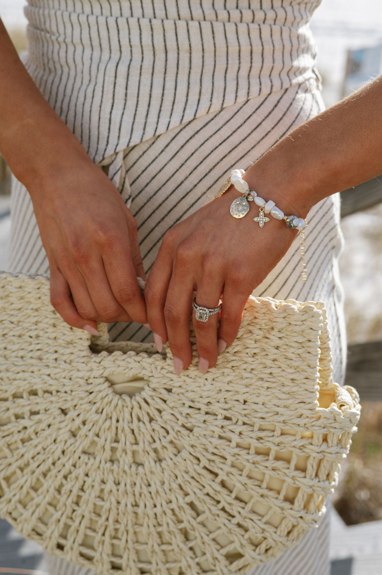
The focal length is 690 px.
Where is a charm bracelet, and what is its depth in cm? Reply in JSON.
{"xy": [264, 210], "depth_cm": 41.6}
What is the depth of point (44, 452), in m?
0.488
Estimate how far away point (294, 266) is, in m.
0.510
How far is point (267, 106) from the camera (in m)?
0.489
